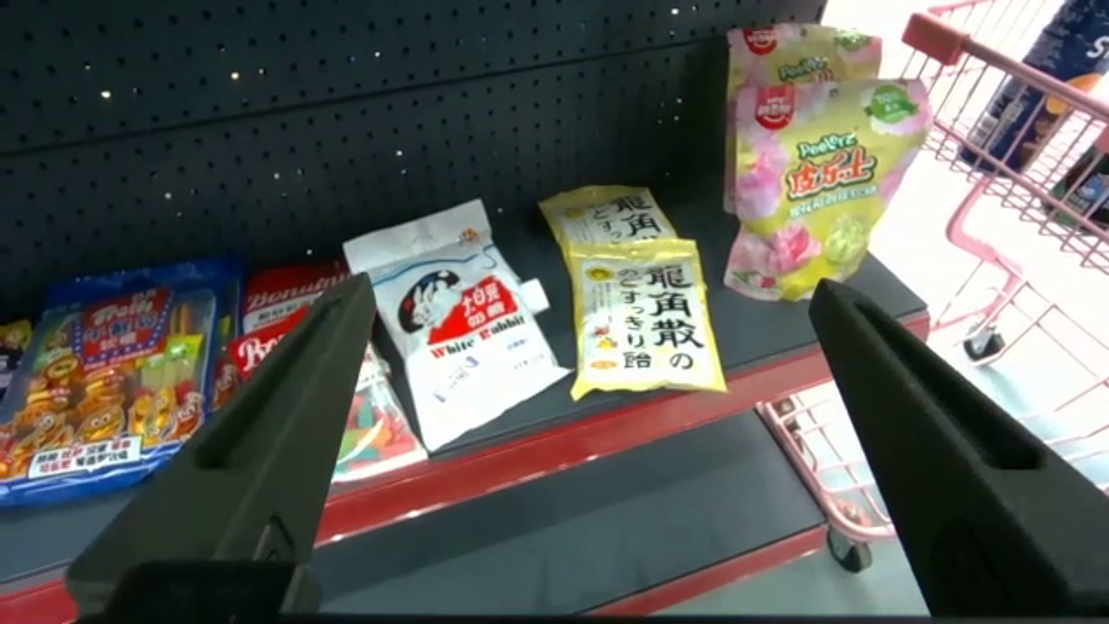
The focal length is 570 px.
Input: Does the yellow snack bag seen at (x=642, y=309) stretch wider than 6 cm? Write 1 for yes and 0 for no.
Output: 1
